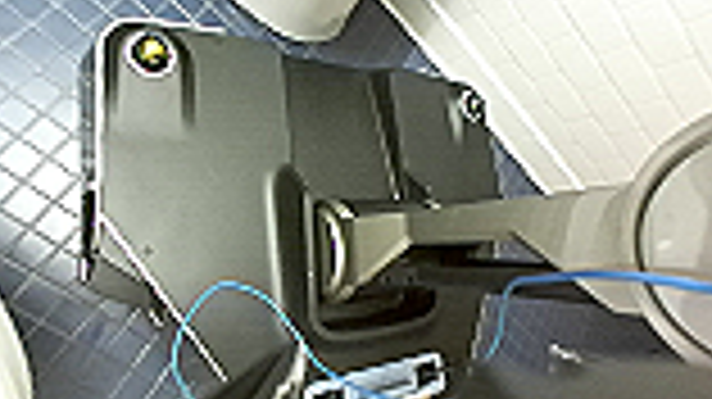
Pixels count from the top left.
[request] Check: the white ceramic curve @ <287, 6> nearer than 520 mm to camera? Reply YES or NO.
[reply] NO
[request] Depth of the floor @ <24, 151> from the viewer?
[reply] Its depth is about 636 mm.
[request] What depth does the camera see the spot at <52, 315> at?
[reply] Maybe 623 mm.
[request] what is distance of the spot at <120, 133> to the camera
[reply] 446 mm.
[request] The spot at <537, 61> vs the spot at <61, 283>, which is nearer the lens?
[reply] The spot at <61, 283> is the nearer one.
